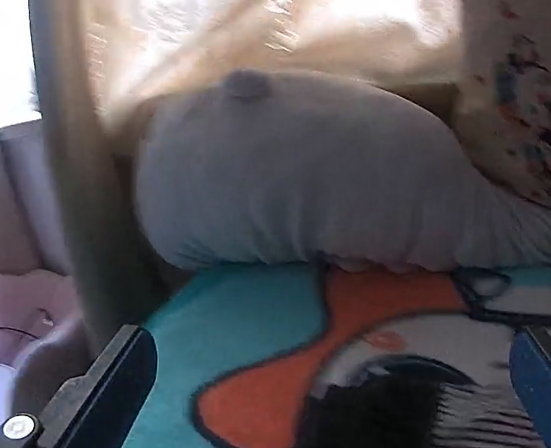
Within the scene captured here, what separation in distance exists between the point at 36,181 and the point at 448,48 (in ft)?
2.676

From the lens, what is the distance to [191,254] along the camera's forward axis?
19.04 inches

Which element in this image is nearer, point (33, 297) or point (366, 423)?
point (366, 423)

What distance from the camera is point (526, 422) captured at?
0.224m

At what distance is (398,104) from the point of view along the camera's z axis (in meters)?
0.373

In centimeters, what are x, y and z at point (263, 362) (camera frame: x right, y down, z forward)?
(-1.1, 10.9, 34.9)

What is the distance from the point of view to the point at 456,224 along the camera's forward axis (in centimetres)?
36.5

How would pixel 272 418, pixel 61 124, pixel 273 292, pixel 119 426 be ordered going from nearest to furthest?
1. pixel 119 426
2. pixel 272 418
3. pixel 273 292
4. pixel 61 124

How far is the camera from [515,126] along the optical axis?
0.324 meters

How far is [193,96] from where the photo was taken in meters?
0.449

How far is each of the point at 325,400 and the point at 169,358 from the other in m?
0.160

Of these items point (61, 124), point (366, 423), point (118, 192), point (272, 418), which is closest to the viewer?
point (366, 423)

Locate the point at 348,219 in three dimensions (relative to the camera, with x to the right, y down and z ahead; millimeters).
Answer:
(62, -4, 383)

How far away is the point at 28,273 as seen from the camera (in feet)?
3.223

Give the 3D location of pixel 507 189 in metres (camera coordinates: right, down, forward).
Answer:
(0.210, -0.030, 0.373)

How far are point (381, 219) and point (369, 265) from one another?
0.260ft

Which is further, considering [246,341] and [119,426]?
[246,341]

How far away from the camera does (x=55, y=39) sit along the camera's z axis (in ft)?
1.541

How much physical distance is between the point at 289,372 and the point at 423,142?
215mm

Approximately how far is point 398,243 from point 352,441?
19.9 centimetres

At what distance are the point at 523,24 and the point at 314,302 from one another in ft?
0.970

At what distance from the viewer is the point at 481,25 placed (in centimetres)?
29.6

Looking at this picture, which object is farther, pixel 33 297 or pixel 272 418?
pixel 33 297
